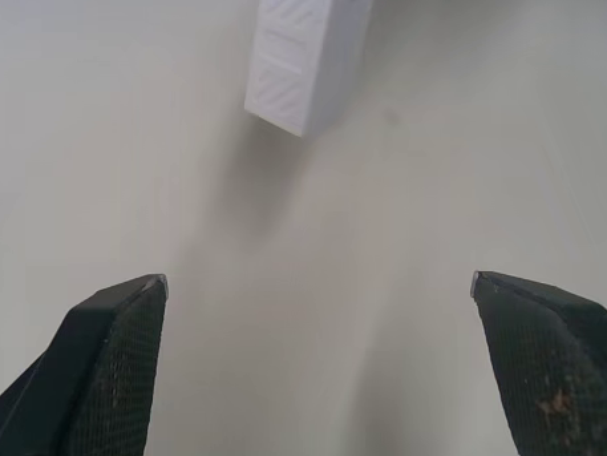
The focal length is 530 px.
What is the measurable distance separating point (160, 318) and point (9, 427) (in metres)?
0.04

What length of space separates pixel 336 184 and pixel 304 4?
71mm

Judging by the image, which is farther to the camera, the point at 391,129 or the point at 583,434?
the point at 391,129

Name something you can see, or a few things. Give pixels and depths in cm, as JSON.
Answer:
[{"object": "white coupler", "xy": [307, 44], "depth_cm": 13.1}]

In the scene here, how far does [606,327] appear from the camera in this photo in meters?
0.07

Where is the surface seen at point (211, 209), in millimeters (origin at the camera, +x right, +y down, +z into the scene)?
(-31, -6, 176)

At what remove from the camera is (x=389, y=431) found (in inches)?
5.64

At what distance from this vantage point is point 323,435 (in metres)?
0.14

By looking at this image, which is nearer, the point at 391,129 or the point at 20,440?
the point at 20,440

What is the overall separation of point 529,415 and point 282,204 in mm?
114

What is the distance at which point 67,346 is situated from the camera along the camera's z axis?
67mm

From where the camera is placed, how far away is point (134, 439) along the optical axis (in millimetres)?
77

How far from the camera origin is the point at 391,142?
196 mm

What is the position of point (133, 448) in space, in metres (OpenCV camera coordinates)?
(-0.025, 0.033, 0.076)

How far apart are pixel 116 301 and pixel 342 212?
4.32 inches

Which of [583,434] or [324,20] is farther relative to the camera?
[324,20]

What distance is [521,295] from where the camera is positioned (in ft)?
0.28

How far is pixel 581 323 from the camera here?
7.2 cm
